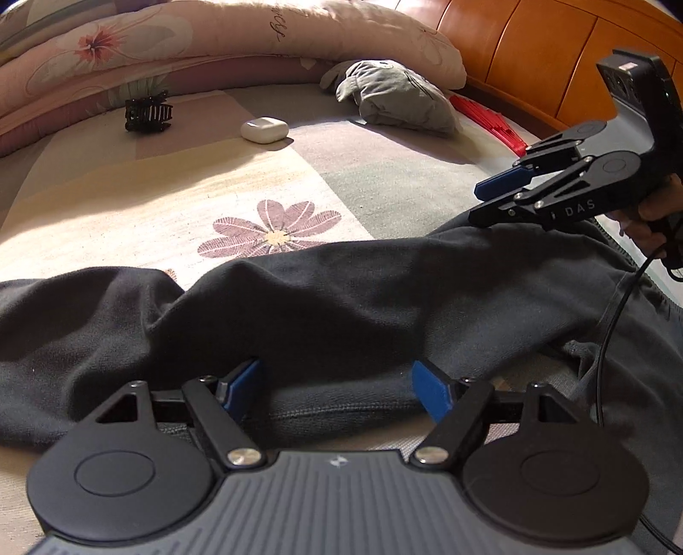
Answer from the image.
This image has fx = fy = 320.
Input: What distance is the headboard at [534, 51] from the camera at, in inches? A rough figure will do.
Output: 23 in.
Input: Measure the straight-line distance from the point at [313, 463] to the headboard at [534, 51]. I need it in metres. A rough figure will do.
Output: 1.03 m.
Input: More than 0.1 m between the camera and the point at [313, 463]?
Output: No.
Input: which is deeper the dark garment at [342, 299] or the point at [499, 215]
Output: The point at [499, 215].
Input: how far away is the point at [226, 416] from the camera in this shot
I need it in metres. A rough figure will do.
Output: 0.08 m.
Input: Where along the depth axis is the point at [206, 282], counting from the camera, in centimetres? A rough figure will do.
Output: 14 cm.
